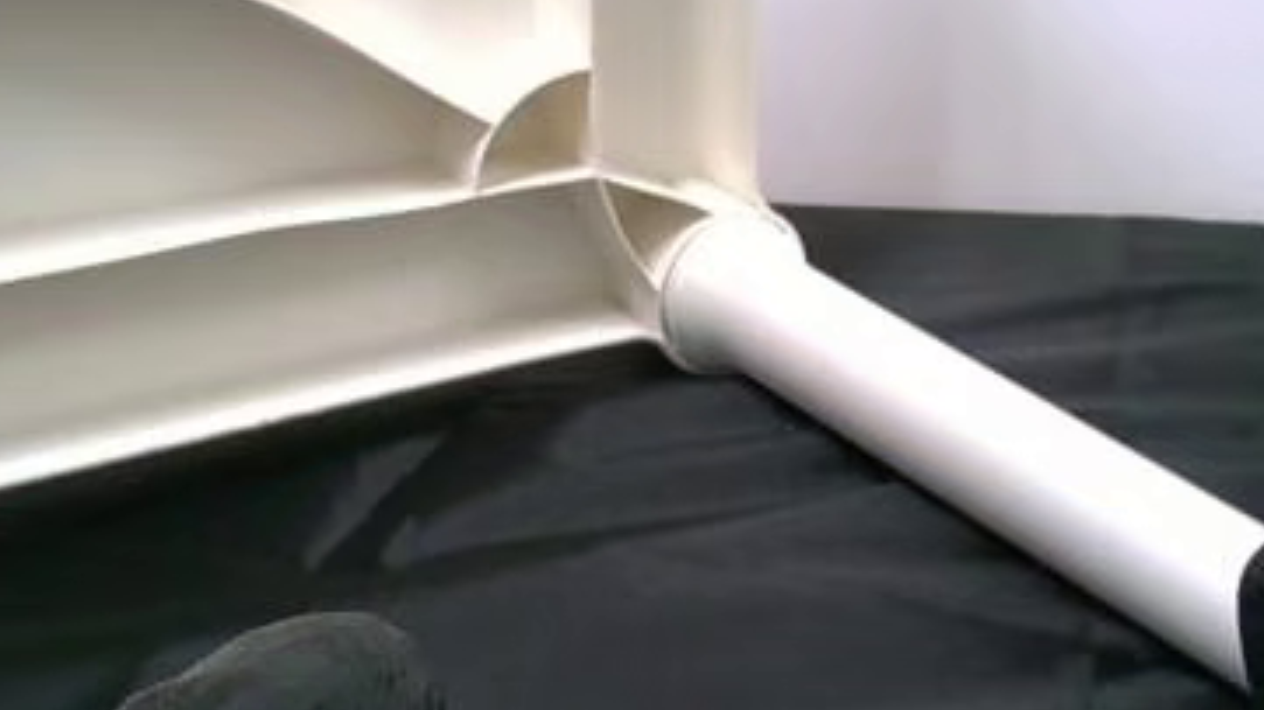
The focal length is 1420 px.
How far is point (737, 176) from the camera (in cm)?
42.2
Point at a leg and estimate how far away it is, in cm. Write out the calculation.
Location: (992, 456)
Opposite edges: (939, 498), (1008, 380)
Size in pixels = √((1008 - 939)² + (498 - 380)²) = 137 px
Actual size ≈ 3.4 cm
Depth = focal length · actual size / size in pixels = 1420 · 3.4 / 137 = 35.2 cm
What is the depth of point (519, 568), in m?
0.35
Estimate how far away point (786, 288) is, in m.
0.41
